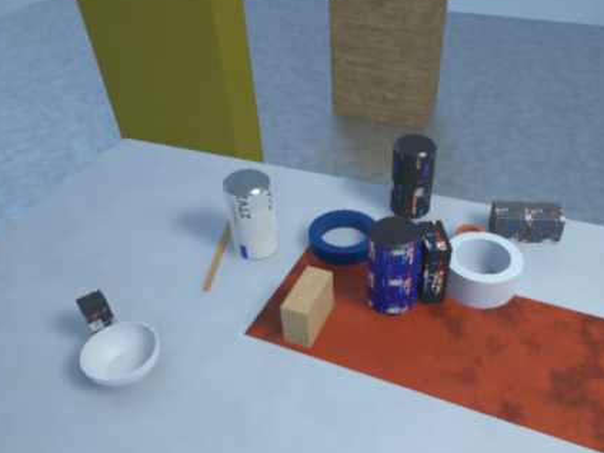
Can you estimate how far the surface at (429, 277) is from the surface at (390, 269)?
6.8 cm
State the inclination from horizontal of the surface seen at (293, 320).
90°
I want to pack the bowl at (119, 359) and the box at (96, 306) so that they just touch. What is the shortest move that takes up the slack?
0.7 cm
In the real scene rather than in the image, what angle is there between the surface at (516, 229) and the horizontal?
90°
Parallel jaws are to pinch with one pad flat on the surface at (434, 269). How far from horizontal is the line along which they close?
0°
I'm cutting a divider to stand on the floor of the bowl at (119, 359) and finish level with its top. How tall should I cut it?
3.4 cm
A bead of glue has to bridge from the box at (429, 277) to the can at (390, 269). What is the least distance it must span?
0.6 cm
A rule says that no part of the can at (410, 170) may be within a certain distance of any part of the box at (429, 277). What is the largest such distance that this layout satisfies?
12.9 cm
